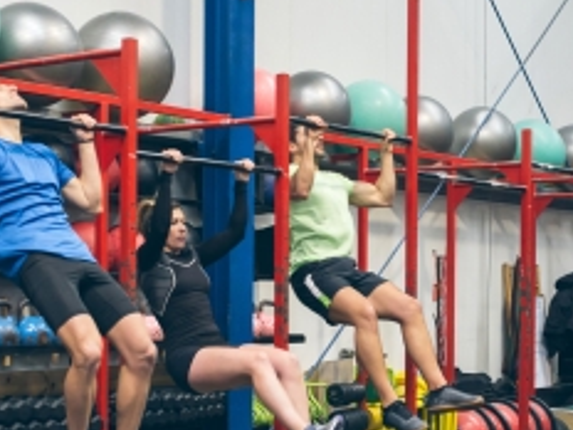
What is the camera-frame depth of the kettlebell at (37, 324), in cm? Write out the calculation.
Opposite edges: (27, 299), (27, 345)
Real size parallel to the image plane ≈ 19.0 cm
Size in pixels = 345 - 299 = 46 px
Focal length ≈ 1350 px
Depth = focal length × real size / size in pixels = 1350 × 19.0 / 46 = 557.6 cm
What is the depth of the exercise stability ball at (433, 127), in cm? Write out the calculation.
Opposite edges: (433, 98), (434, 151)
Real size parallel to the image plane ≈ 30.0 cm
Size in pixels = √((434 - 433)² + (151 - 98)²) = 53 px
Depth = focal length × real size / size in pixels = 1350 × 30.0 / 53 = 764.2 cm
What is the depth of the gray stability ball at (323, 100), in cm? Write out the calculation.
Opposite edges: (289, 98), (349, 98)
Real size parallel to the image plane ≈ 29.1 cm
Size in pixels = 349 - 289 = 60 px
Depth = focal length × real size / size in pixels = 1350 × 29.1 / 60 = 654.8 cm
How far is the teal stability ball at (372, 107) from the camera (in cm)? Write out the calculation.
Opposite edges: (350, 107), (405, 107)
Real size parallel to the image plane ≈ 28.9 cm
Size in pixels = 405 - 350 = 55 px
Depth = focal length × real size / size in pixels = 1350 × 28.9 / 55 = 709.4 cm
